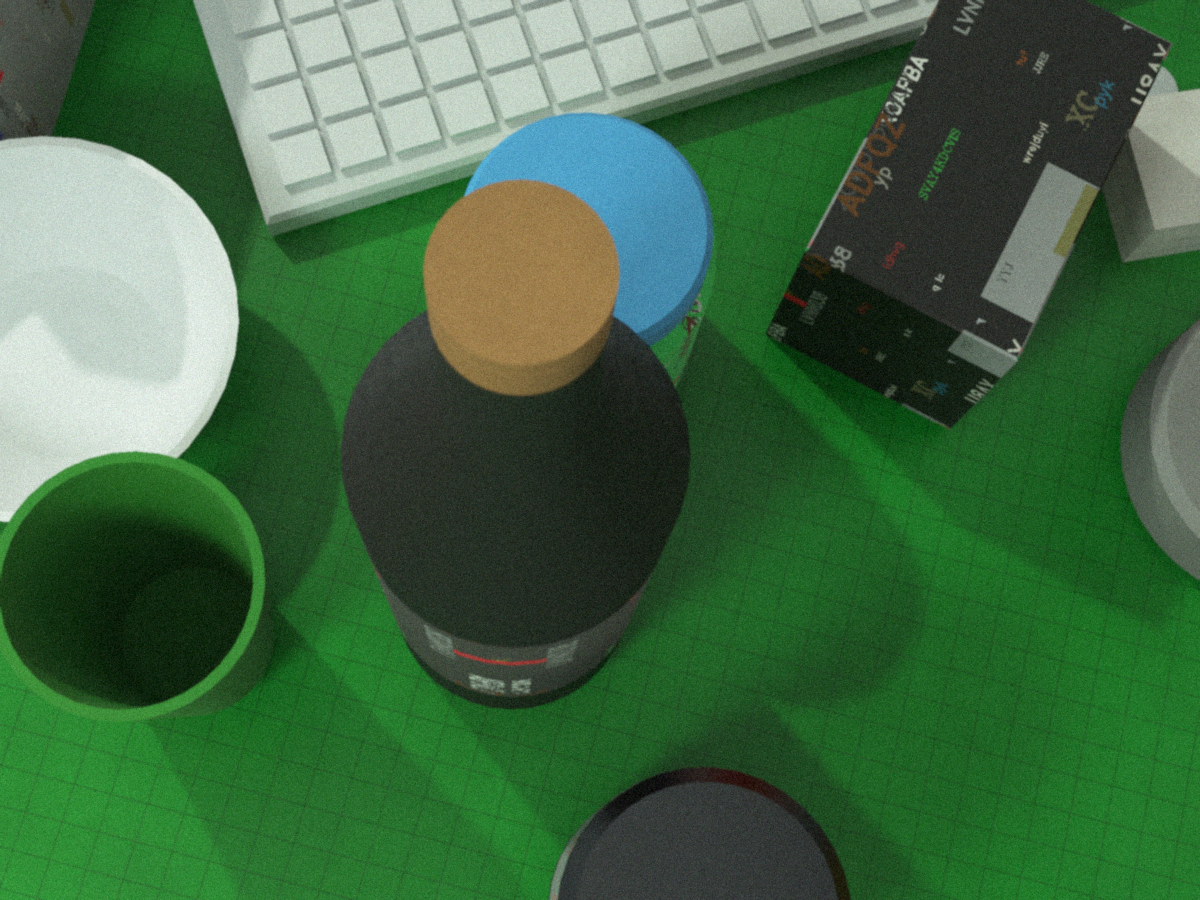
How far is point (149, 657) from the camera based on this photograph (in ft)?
1.773

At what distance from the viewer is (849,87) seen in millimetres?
605

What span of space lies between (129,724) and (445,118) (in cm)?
22.1

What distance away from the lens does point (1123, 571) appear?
0.568 meters

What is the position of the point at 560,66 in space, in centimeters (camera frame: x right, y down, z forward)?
(-1.3, -12.9, 58.3)

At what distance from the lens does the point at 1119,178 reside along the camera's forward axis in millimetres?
585

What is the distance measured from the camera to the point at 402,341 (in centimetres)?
36.4

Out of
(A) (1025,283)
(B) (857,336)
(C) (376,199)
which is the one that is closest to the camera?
(A) (1025,283)

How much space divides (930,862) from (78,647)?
0.878 ft

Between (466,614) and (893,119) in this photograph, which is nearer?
(466,614)

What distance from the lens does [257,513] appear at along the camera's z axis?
21.95 inches

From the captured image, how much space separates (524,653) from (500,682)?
0.063 meters

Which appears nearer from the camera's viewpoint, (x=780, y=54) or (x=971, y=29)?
(x=971, y=29)

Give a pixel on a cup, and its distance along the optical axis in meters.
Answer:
[134,591], 0.541 meters

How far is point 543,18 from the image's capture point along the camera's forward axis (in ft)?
1.924

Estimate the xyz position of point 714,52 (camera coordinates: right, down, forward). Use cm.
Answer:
(3.9, -13.5, 58.8)

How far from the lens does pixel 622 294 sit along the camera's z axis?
474 mm

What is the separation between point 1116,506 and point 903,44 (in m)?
0.178
